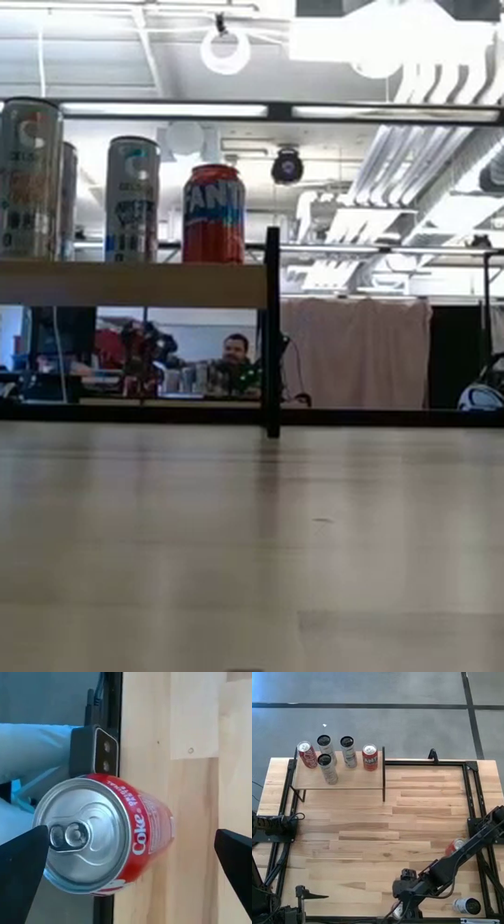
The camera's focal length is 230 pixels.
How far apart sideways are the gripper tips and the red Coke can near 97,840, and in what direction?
19 mm left
